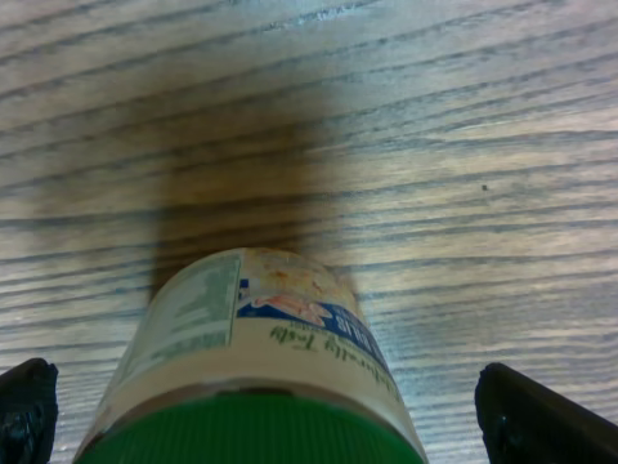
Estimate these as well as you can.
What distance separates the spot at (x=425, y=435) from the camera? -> approx. 14.9 centimetres
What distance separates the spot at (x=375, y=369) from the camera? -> approx. 8.1 centimetres
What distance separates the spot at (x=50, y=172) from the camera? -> approx. 10.5 centimetres
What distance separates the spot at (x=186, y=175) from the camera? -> approx. 11.0 centimetres
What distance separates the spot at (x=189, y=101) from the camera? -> approx. 10.4 centimetres
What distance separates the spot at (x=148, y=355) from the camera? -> approx. 7.7 centimetres
